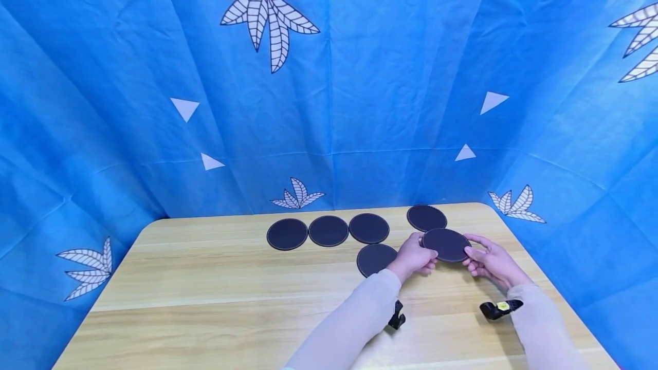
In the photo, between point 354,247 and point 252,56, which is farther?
point 354,247

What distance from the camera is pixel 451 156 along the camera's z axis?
61.2cm

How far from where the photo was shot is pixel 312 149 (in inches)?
22.50

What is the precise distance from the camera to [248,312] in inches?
20.17

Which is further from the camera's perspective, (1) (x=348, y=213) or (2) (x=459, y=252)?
(1) (x=348, y=213)

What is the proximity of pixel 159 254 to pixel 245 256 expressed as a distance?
228mm

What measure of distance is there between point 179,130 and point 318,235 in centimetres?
42.6

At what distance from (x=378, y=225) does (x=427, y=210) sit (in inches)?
6.72

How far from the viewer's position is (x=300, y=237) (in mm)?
653

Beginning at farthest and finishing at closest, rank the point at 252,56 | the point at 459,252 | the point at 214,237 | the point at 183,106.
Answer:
the point at 214,237 → the point at 459,252 → the point at 183,106 → the point at 252,56

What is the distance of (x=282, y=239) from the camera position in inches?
25.56

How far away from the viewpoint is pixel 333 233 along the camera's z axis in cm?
66.0

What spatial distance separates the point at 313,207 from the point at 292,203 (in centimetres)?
6.4

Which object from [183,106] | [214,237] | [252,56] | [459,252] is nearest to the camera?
[252,56]

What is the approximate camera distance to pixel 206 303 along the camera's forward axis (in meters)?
0.528

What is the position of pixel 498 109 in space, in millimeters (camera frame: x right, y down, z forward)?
(355, -180, 519)

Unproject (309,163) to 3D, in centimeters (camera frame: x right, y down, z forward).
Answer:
(-5.9, -5.8, 60.3)

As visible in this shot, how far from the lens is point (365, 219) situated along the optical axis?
0.694 meters

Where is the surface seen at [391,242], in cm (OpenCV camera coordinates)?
(15.2, 16.4, 63.1)

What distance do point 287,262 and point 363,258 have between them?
190 mm

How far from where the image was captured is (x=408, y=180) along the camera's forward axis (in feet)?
2.195

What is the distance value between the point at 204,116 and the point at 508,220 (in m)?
0.836

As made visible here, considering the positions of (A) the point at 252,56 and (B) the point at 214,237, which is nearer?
(A) the point at 252,56
